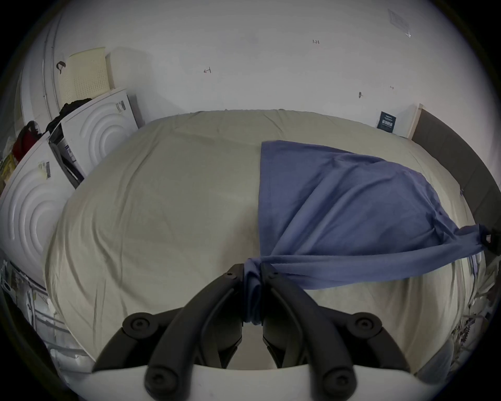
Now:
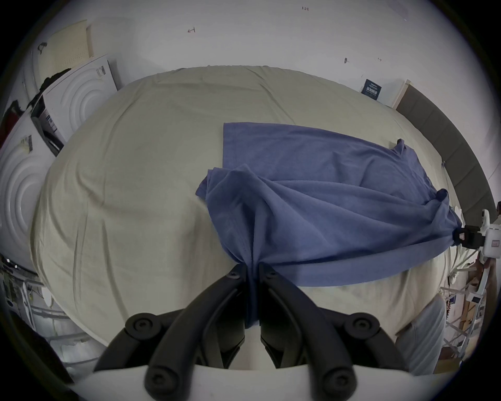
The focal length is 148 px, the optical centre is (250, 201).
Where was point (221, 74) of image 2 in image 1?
[238, 124]
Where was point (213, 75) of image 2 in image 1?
[229, 125]
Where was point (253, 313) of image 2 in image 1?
on the gripper
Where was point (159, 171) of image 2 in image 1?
[175, 260]
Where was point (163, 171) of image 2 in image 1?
[179, 261]
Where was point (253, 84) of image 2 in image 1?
[271, 139]
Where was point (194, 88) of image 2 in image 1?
[210, 144]
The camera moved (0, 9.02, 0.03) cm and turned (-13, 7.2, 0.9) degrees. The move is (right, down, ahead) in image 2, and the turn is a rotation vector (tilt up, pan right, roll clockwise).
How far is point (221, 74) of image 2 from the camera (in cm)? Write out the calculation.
Match in image 1: (238, 124)
Lens distortion: too large to triangulate
Estimated depth ≈ 44.1 cm
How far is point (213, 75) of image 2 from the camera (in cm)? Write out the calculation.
Match in image 1: (229, 125)
Lens distortion: too large to triangulate
Estimated depth ≈ 43.6 cm
